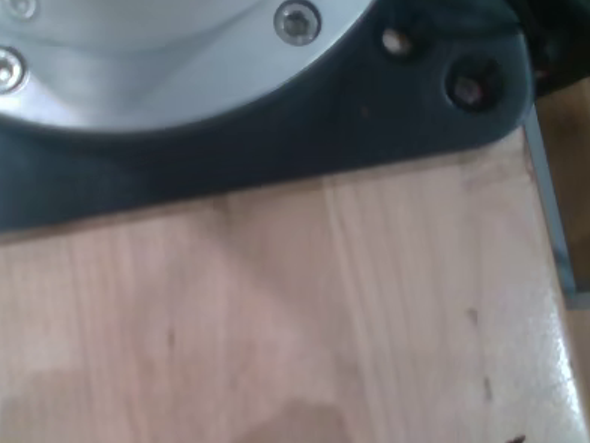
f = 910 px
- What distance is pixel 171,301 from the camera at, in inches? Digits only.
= 6.8
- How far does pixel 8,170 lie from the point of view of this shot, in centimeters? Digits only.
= 16.5
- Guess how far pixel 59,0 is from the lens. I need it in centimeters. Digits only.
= 11.1
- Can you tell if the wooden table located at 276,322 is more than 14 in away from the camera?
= Nope.
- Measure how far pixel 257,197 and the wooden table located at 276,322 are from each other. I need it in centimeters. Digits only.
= 2.4
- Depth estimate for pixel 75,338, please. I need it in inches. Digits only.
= 6.7
